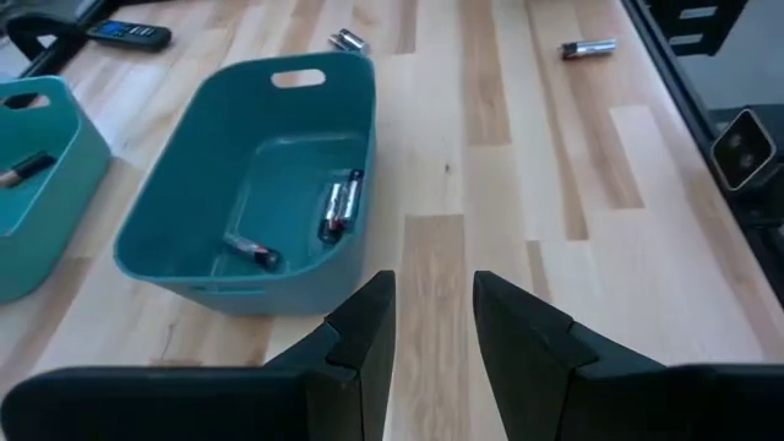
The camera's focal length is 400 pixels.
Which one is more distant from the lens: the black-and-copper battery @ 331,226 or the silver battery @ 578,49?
the silver battery
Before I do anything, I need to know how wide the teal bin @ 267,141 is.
150 mm
